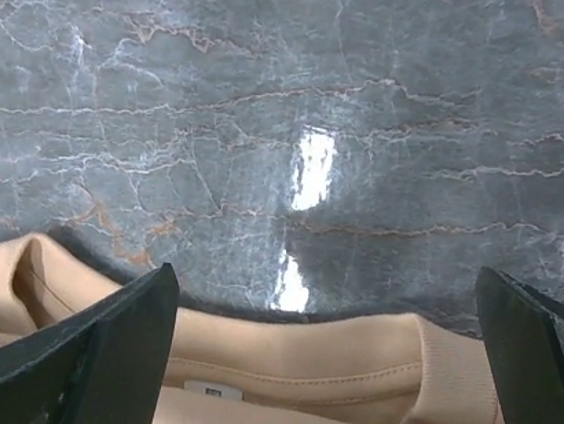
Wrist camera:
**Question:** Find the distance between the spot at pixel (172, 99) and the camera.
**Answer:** 19.7 cm

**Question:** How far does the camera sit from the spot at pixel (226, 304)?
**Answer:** 20.1 cm

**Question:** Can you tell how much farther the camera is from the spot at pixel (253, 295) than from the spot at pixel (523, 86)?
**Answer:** 4.3 cm

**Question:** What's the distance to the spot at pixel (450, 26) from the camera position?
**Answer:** 15.9 cm

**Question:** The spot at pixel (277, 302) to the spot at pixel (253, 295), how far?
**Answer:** 0.9 cm

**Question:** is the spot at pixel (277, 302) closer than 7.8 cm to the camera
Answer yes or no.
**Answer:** No

